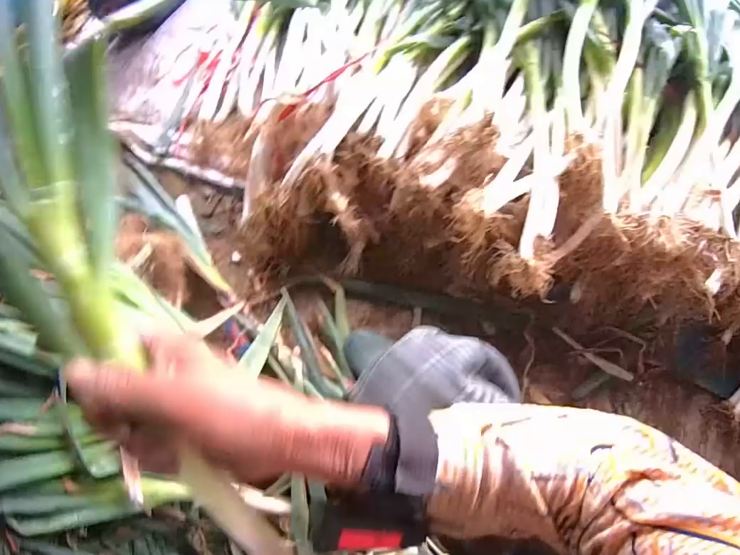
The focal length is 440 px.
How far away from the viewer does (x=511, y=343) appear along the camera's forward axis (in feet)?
2.436

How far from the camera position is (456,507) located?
21.4cm

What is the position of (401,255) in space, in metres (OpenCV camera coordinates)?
(0.055, -0.040, 0.772)

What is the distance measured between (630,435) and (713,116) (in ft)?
2.219

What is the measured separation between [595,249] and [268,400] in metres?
0.586

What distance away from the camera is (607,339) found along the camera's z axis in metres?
0.685

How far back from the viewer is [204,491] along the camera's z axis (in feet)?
0.695

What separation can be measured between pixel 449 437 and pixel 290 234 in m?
0.631

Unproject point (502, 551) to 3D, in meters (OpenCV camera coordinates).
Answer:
(0.101, 0.213, 0.281)

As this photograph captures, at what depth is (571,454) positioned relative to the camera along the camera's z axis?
218 millimetres

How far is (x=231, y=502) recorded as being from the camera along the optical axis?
0.226 metres

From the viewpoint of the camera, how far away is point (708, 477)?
0.176 metres

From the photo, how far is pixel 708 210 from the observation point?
53.7 cm

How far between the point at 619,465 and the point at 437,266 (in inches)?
22.23

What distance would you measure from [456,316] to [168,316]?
499mm

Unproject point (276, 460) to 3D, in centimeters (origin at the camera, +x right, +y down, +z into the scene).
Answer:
(-4.7, 8.8, 19.8)

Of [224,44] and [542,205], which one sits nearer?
[542,205]

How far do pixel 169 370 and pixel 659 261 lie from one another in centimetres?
65.8

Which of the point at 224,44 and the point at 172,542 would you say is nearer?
the point at 172,542

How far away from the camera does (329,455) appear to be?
0.675ft
